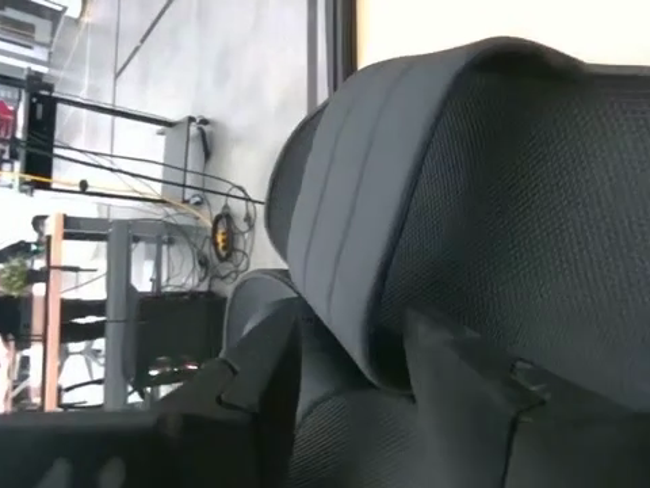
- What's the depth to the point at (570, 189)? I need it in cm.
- 13.9cm
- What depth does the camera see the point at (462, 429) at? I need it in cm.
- 7.5cm
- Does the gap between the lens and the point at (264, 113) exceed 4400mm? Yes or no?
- No
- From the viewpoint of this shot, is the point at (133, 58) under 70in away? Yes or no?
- No
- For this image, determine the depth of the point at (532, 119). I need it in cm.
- 13.6cm
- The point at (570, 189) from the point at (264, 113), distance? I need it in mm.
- 2195mm
